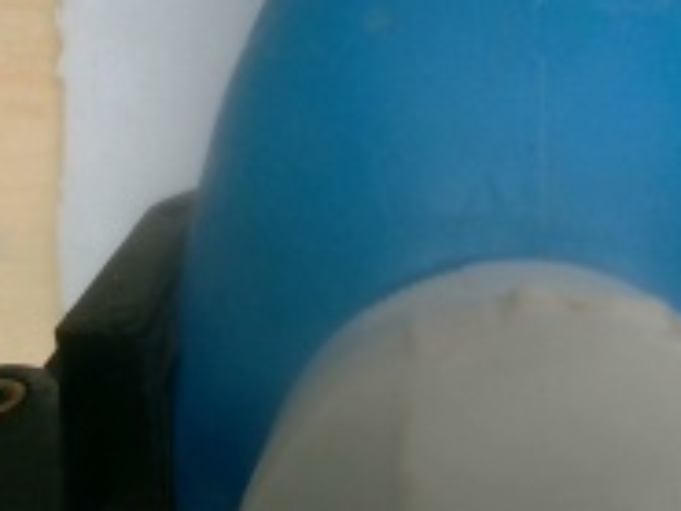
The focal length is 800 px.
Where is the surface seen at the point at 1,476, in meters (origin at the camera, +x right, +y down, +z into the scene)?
(-0.026, 0.017, 0.064)

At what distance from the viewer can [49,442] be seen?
6.7 cm

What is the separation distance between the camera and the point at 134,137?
1.418 feet

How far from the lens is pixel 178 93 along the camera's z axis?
1.396 feet

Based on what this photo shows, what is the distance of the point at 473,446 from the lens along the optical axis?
0.170 ft

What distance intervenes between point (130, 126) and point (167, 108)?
23mm

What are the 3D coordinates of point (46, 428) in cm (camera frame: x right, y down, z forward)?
(-2.5, 1.4, 6.9)

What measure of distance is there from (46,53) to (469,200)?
1.368ft

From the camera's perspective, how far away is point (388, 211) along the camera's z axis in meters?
0.069

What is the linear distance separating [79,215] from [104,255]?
0.026m

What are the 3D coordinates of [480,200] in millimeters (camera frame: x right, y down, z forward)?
(12, -5, 68)

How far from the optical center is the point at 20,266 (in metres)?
0.462

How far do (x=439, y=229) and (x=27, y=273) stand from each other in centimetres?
43.6

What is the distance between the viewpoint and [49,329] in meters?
0.468

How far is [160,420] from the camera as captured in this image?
0.078 metres

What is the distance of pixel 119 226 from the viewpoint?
44.2 centimetres
